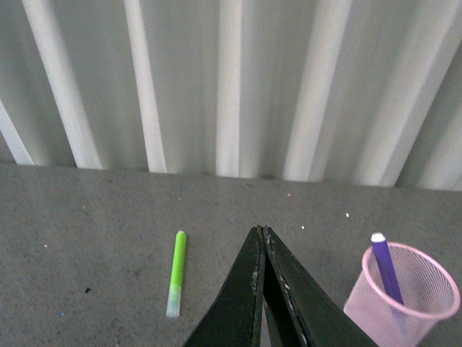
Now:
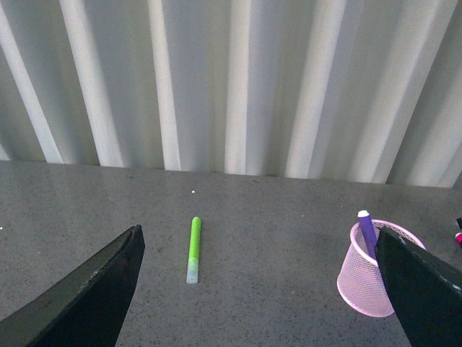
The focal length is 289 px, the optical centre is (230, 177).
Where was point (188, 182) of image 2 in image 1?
[174, 187]
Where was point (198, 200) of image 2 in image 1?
[184, 209]
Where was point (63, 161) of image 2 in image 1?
[33, 162]
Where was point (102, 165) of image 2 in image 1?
[78, 166]
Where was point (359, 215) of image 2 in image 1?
[374, 239]
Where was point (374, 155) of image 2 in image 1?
[383, 156]
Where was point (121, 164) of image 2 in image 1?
[99, 165]
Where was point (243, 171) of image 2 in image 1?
[236, 173]
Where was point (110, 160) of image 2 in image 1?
[87, 160]
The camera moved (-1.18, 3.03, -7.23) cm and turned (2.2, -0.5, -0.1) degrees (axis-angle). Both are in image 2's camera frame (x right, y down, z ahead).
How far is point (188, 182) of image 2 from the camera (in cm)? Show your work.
In image 1: (174, 187)
Lens distortion: small
Corrected for the turn = (174, 187) rotated by (-2.2, 0.5, 0.1) degrees = (176, 198)
Parallax in y = 198 - 182 = 16 px
Pixels from centre = 198 - 177 = 21 px
Depth = (focal length × move down - pixels from centre × move ahead) / parallax = (289 × 3.03 - 21 × (-7.23)) / 16 = (875.67 - (-151.83)) / 16 = 1027.5 / 16 = 64.2 cm
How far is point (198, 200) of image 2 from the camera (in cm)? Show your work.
In image 1: (184, 209)
Lens distortion: small
Corrected for the turn = (184, 209) rotated by (-2.2, 0.5, 0.1) degrees = (186, 220)
Parallax in y = 220 - 200 = 20 px
Pixels from centre = 220 - 177 = 43 px
Depth = (focal length × move down - pixels from centre × move ahead) / parallax = (289 × 3.03 - 43 × (-7.23)) / 20 = (875.67 - (-310.89)) / 20 = 1186.56 / 20 = 59.3 cm
